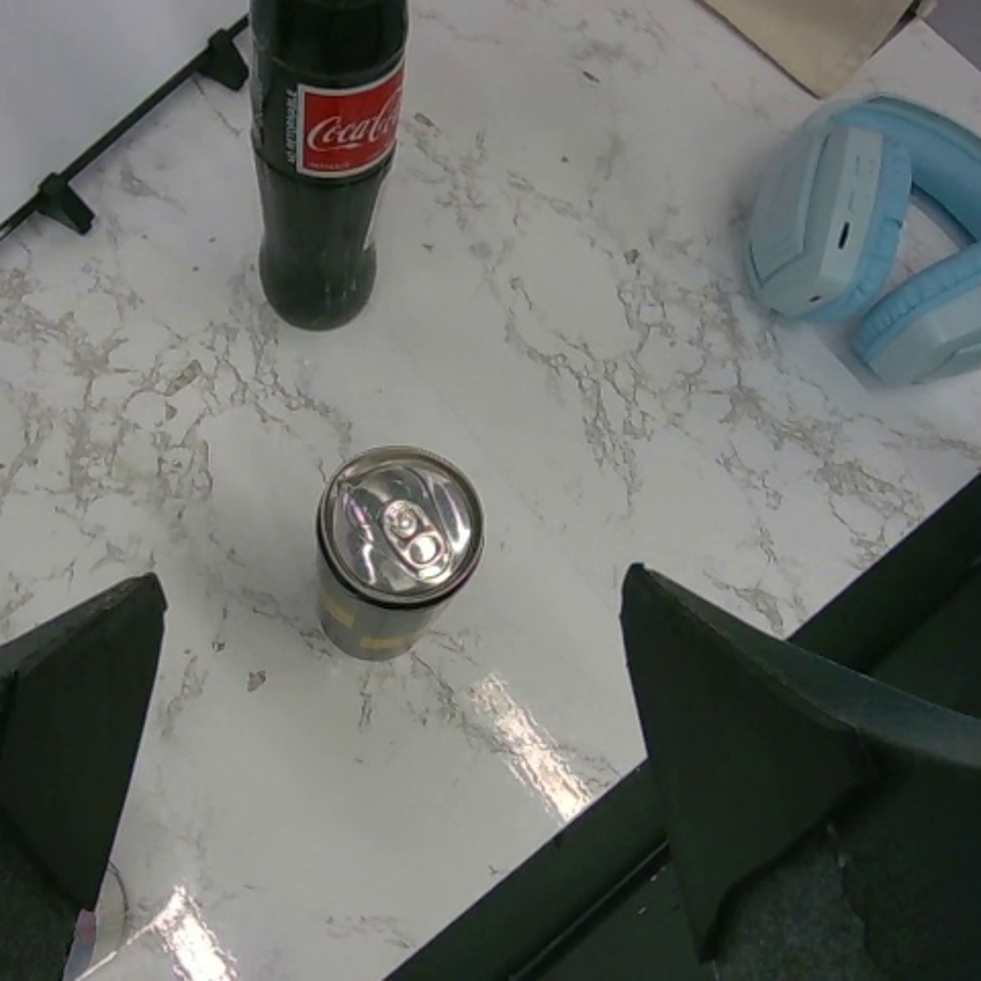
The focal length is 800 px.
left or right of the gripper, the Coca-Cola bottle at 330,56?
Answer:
left
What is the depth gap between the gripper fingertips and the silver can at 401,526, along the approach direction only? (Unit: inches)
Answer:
3.1 inches
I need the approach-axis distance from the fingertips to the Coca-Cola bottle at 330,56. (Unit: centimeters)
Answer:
22.7 centimeters
